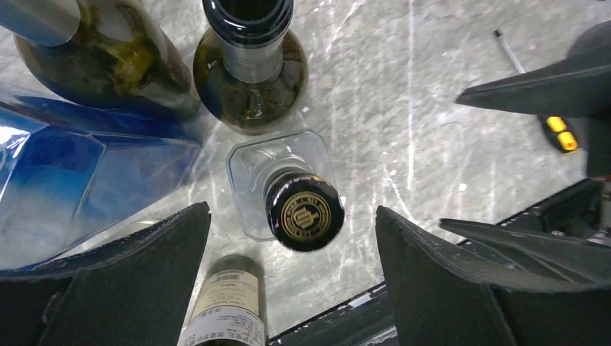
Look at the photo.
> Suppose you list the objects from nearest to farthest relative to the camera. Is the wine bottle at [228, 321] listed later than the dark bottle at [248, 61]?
yes
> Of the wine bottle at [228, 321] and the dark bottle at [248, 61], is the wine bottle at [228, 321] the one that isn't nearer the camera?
yes
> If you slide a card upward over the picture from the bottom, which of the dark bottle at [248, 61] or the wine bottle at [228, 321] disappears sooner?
the wine bottle
